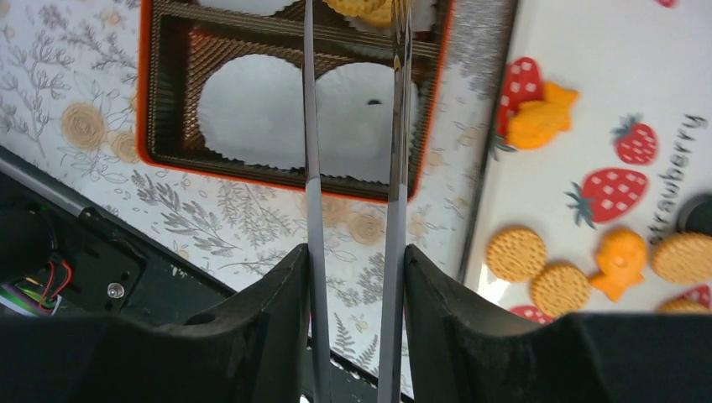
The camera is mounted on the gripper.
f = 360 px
**distance from camera to the spot at (182, 294)? I need it in inches. Round it. Just the number.**
13

**distance from camera to the spot at (552, 108)? I need it in inches. Round it. Just the number.**
11

**distance from camera to the spot at (135, 84)? I need it in inches. Round it. Just the number.**
12

**distance from camera to the spot at (101, 146)? I need it in inches. Round it. Just the number.**
12

**distance from camera to the spot at (162, 55)? I need it in inches. Round it. Just the number.**
10

**Depth order question: does the spot at (258, 379) come after the spot at (666, 316) going away from the camera? Answer yes or no.**
yes

